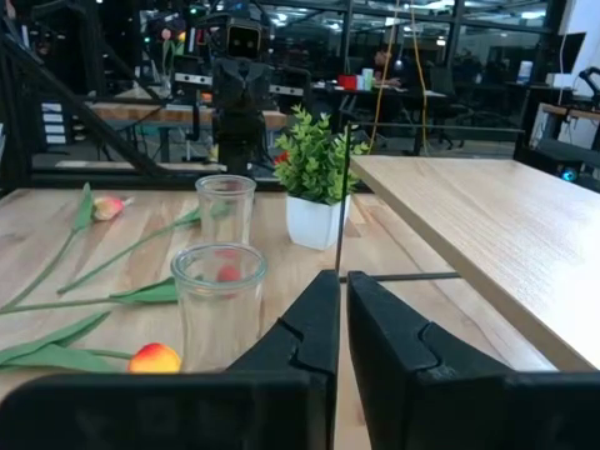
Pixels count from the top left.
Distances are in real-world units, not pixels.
Input: What's the straight distance from point <389, 283> over to point <274, 66>?
Output: around 13.0 inches
Input: Guess how far point <391, 91> is from the lens.
Output: around 150.0 inches
Input: Give me the range from the camera to point <258, 41>.
Output: around 21.7 inches
Input: Depth-wise, which is further back, point <389, 283> or point <69, 415>?
Output: point <389, 283>
Input: I need to know which of point <274, 66> and point <371, 316> is farther from the camera.
Output: point <274, 66>
Input: depth from camera for point <303, 243>
Output: around 20.9 inches
